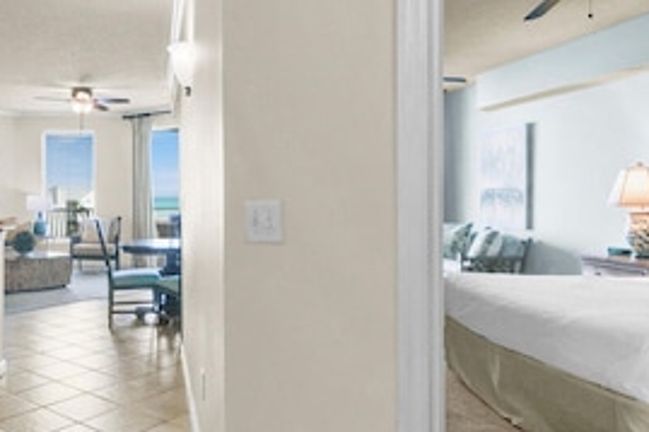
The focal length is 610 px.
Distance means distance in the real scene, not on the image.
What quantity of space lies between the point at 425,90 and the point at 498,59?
5.42 m

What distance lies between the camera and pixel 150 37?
526 cm

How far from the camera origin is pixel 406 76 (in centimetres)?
152

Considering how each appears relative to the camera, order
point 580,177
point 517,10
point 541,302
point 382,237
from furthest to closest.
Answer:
point 580,177, point 517,10, point 541,302, point 382,237

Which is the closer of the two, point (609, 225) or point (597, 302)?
point (597, 302)

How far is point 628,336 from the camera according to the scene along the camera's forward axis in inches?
117

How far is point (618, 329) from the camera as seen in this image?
305 centimetres

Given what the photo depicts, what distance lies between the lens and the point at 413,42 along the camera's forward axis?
1.52 meters

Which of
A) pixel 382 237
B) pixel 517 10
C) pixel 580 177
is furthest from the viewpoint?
pixel 580 177

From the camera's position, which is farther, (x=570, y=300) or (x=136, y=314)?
(x=136, y=314)

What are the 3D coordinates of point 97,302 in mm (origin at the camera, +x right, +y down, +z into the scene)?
(-2708, 1035, 6877)

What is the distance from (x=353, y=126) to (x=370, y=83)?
106 mm

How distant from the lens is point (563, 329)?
3.27 metres

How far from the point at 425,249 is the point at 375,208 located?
0.49ft

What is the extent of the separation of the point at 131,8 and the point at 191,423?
10.0 ft

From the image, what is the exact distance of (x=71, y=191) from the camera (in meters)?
9.24

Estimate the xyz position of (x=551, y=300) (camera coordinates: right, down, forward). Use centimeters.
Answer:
(113, 47, 369)

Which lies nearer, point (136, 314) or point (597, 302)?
point (597, 302)

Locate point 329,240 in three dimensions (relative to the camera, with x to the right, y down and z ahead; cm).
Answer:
(-1, 6, 161)

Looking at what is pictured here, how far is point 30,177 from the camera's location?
8.85m

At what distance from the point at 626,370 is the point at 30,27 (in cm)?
454

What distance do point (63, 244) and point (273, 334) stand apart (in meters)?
7.95

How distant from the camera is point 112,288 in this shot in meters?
5.61
